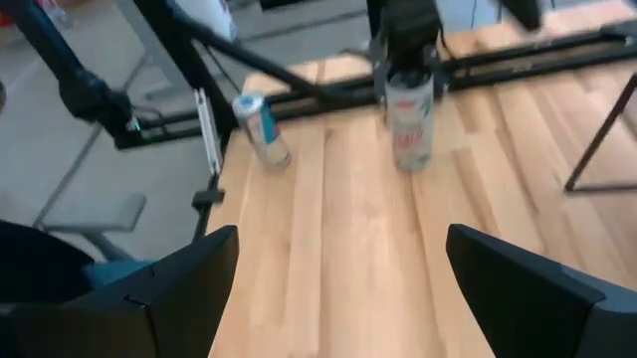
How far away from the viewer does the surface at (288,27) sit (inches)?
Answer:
About 104.1 inches.
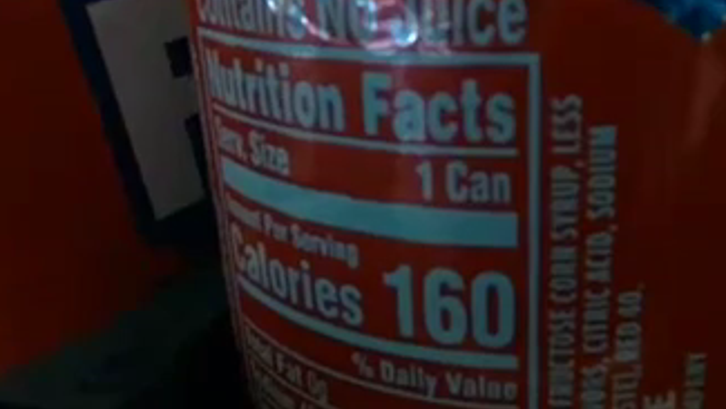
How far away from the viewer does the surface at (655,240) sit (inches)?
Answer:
About 2.1 inches.
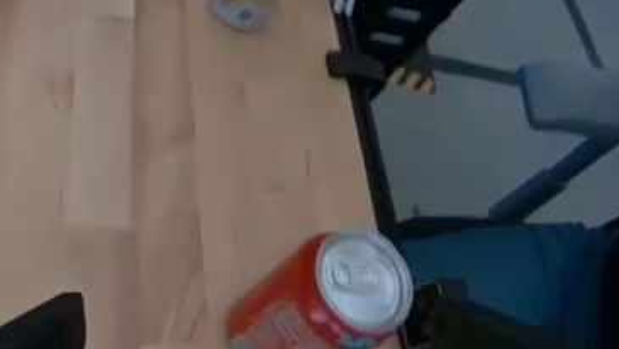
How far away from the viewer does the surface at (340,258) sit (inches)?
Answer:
About 11.0 inches.
